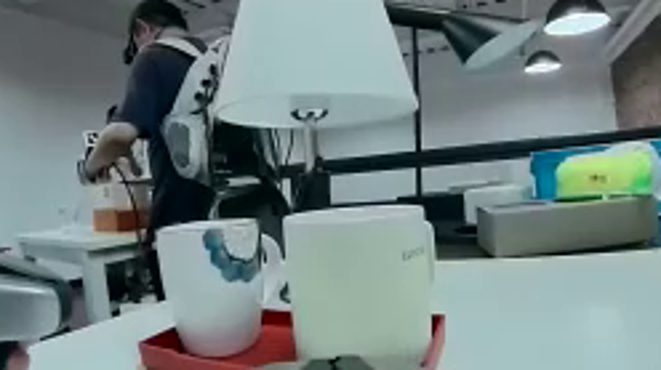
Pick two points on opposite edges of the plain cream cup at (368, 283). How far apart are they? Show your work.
Actual size ≈ 8.4 cm
Endpoints: (289, 283), (433, 283)
Size in pixels = 433 - 289 = 144 px
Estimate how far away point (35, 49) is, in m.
3.268
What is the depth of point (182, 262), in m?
0.259
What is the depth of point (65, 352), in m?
0.280
